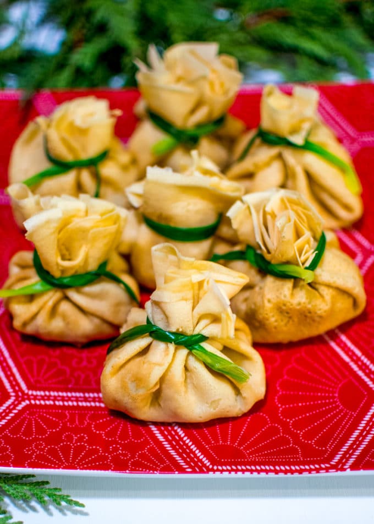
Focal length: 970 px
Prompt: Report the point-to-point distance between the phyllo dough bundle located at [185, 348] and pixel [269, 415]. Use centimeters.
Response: about 4.5 cm

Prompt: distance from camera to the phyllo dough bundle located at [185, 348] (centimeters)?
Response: about 39.5 cm

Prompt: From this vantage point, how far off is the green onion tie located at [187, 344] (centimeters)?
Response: about 39.2 cm

